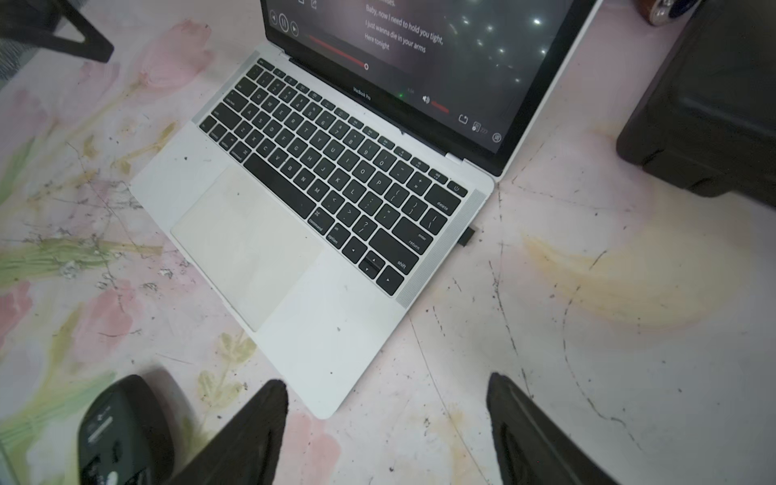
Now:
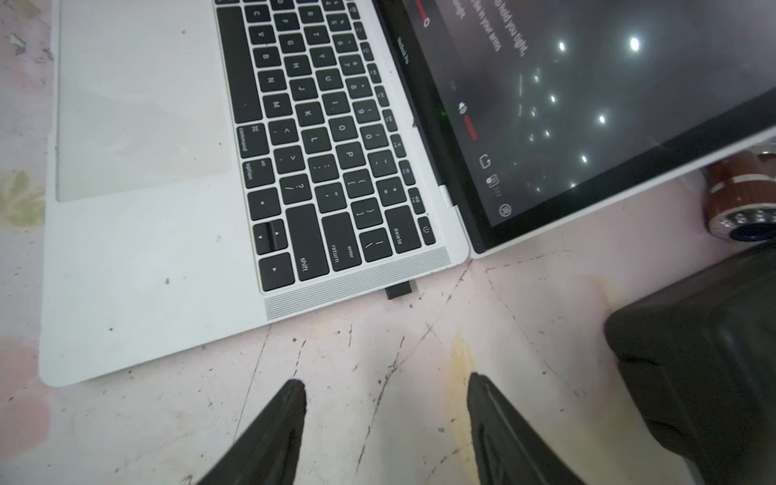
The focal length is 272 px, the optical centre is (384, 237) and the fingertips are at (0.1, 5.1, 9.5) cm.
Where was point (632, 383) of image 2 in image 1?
[661, 174]
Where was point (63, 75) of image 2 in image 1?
[205, 269]
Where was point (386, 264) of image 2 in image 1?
[448, 227]
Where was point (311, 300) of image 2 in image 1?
[420, 281]
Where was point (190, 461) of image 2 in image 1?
[420, 412]
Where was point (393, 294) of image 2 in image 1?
[464, 242]
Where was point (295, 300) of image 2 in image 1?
[412, 287]
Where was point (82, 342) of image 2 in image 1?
[322, 389]
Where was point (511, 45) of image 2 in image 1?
[431, 42]
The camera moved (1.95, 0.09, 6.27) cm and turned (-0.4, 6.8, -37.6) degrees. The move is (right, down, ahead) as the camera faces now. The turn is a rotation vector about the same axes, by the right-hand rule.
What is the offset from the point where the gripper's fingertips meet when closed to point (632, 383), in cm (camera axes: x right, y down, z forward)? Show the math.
Same point in image 1: (661, 174)
Lens distortion: small, but non-square pixels can throw off triangulation
Estimated depth ≈ 15.7 cm
Right of the camera ≈ 14.4 cm
Down from the camera ≈ 7.9 cm
Offset = (right, down, depth) − fingertips = (14.4, 7.9, 15.7) − (0.1, 5.1, 9.5) = (14.3, 2.8, 6.2) cm
Is that point where the fingertips would close? no
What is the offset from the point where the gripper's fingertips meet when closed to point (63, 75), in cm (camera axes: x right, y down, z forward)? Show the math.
Same point in image 1: (205, 269)
Lens distortion: small
With the camera's turn undone = (205, 269) rotated by (0.4, -6.8, 37.6) degrees = (177, 133)
Disparity in x = 177 − 63 = 114 px
Pixels from centre = 177 − 384 = -207 px
Depth = (focal length × move right − pixels from centre × move ahead) / disparity = (272 × 1.95 − (-207) × 6.27) / 114 = (530.4 − (-1297.89)) / 114 = 1828.29 / 114 = 16.0 cm
Right of the camera ≈ -19.0 cm
Down from the camera ≈ -8.8 cm
Offset = (right, down, depth) − fingertips = (-19.0, -8.8, 16.0) − (0.1, 5.1, 9.5) = (-19.1, -13.9, 6.5) cm
Is that point where the fingertips would close? no
